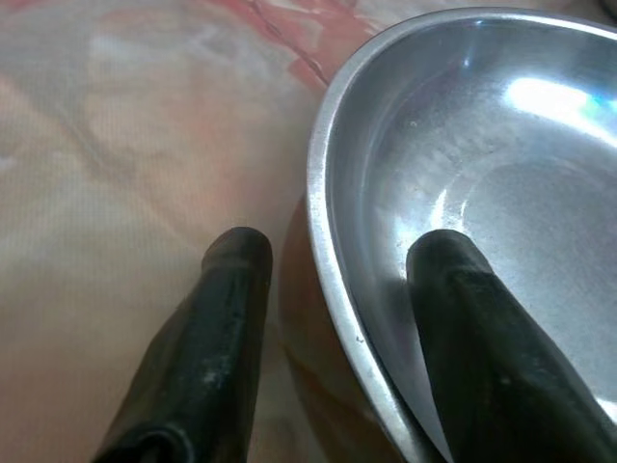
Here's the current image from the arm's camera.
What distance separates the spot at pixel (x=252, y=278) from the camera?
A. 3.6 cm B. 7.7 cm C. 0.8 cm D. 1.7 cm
B. 7.7 cm
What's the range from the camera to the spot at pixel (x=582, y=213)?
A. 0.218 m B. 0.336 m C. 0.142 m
C. 0.142 m
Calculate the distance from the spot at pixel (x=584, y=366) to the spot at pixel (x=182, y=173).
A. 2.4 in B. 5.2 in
B. 5.2 in
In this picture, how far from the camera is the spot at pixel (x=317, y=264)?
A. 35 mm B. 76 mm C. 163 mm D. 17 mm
B. 76 mm
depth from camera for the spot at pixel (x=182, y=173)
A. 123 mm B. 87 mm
A. 123 mm
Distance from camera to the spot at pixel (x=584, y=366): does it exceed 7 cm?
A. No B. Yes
B. Yes
